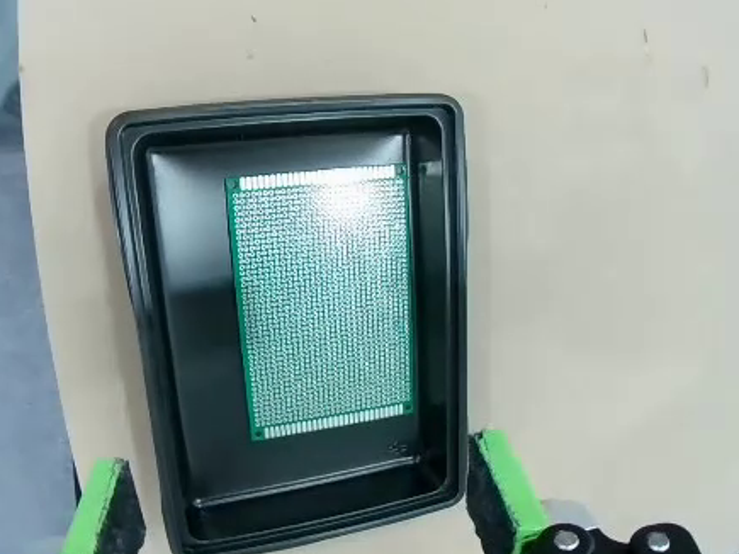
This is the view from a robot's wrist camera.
What's the biggest dimension of the green board near (x=323, y=299), in centimeters?
Answer: 11.8
How far does the green board near (x=323, y=299) lie from the point of view of this shot, in centimeters?
Answer: 27.0
Would the green board near (x=323, y=299) make it through a 20 centimeters-wide passage?
Answer: yep
